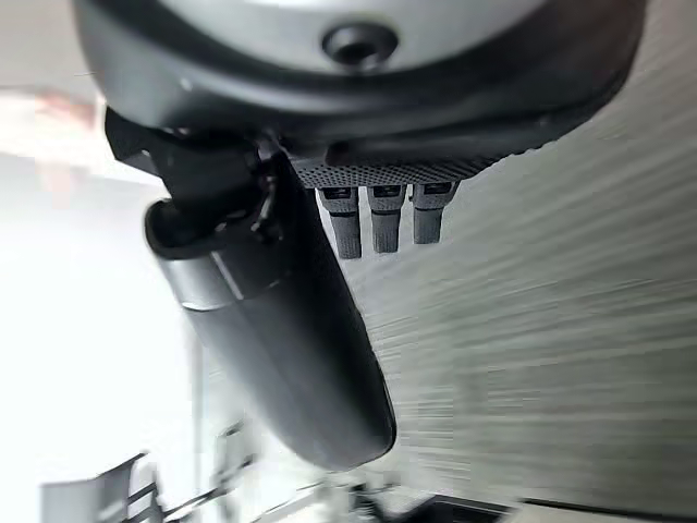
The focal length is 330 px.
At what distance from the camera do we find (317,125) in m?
0.051

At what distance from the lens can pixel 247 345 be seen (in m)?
0.068

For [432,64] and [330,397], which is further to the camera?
[330,397]

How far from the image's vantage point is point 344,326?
77mm

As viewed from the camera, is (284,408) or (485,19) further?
(284,408)

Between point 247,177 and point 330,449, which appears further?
point 330,449

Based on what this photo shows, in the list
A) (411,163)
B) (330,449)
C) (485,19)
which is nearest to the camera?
(485,19)

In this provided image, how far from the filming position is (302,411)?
8.0 cm

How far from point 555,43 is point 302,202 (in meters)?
0.045

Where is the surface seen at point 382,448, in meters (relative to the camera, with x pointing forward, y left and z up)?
(0.099, -0.011, -0.053)

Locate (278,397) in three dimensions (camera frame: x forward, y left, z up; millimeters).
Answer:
(78, 16, -29)

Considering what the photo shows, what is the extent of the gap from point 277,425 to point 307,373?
0.022m

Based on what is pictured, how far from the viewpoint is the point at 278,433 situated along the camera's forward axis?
0.288 feet

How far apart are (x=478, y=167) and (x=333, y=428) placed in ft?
0.238

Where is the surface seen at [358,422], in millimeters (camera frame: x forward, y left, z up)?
(87, -3, -40)

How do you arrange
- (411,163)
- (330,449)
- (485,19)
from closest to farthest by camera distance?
1. (485,19)
2. (411,163)
3. (330,449)

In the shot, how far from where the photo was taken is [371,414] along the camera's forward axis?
90 millimetres

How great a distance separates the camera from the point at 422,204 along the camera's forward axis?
0.456 feet

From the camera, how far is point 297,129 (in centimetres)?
5.2

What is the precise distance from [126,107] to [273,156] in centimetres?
2.3

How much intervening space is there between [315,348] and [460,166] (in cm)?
5.0

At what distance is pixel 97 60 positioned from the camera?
0.046 m

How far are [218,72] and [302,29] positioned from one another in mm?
12
